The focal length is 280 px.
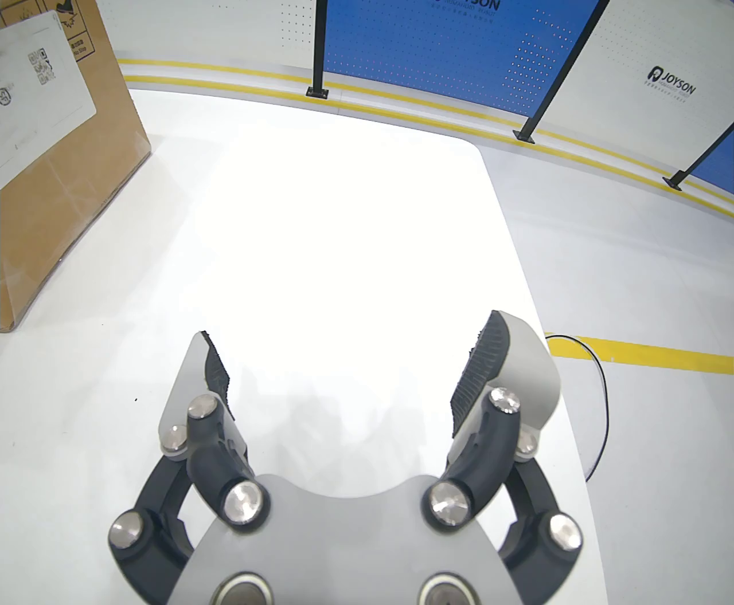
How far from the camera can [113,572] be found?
5.17 inches

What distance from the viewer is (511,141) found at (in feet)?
5.981

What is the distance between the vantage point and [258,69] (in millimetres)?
1707

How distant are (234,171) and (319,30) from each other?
1.905 m

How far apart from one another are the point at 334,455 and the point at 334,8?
219.9cm

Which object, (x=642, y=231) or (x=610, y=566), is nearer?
(x=610, y=566)

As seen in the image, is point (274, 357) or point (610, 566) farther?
point (610, 566)

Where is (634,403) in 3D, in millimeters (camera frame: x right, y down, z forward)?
(906, 325, 877)

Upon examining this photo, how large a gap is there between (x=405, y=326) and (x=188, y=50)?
7.898ft

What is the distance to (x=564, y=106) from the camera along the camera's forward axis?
69.03 inches

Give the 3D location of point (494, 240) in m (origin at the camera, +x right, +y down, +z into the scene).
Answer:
(0.145, -0.069, 0.301)

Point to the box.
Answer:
(50,172)

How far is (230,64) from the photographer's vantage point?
1678mm

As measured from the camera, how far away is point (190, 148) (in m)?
0.314

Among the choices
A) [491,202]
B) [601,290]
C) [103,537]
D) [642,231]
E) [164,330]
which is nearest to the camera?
[103,537]

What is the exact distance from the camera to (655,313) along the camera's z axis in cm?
115.8

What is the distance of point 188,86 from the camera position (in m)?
1.592

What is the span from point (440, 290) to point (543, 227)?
1.431 m
